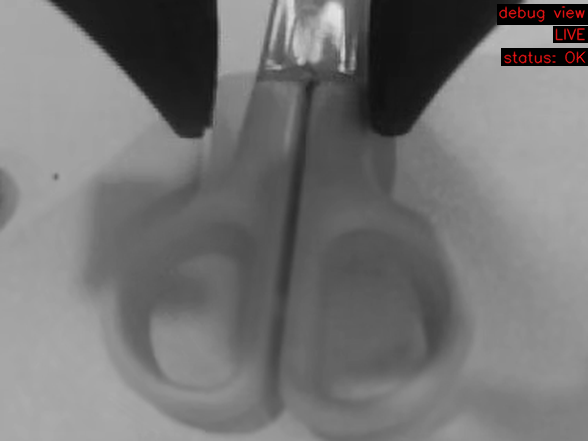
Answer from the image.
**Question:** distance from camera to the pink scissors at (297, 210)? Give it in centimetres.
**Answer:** 11.8

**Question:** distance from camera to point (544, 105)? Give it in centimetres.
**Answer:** 12.7

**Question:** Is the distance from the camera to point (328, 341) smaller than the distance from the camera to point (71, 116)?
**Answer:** yes

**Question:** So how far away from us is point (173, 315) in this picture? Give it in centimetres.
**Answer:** 11.5

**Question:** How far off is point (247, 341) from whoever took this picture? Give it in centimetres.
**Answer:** 11.1

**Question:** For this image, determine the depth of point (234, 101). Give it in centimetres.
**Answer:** 13.3

